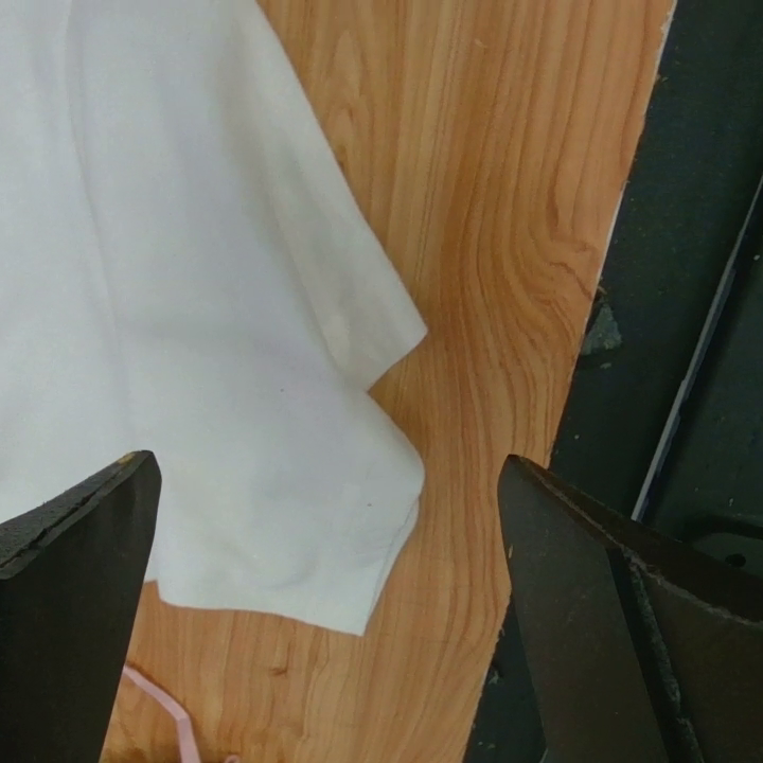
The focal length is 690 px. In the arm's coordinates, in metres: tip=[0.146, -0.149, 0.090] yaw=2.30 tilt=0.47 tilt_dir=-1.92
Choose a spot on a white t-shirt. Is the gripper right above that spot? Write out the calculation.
White t-shirt: pixel (18, 266)
Where the gripper would land: (392, 336)
Offset right in the image ≈ -0.134 m
Offset up in the image ≈ 0.014 m
Image right, in the arm's axes = (cos(yaw), sin(yaw)) = (cos(2.30), sin(2.30)) = (-0.666, 0.746)
Image up, in the arm's axes = (-sin(yaw), cos(yaw)) = (-0.746, -0.666)
Move = offset right · image right + offset up · image up = -0.134 · (-0.666, 0.746) + 0.014 · (-0.746, -0.666) = (0.079, -0.109) m
New position = tip + move = (0.146, -0.149) + (0.079, -0.109) = (0.225, -0.258) m
Distance to move = √(0.079² + (-0.109)²) = 0.135 m
Lined up (within 0.02 m)? 0.135 ≥ 0.02, so no
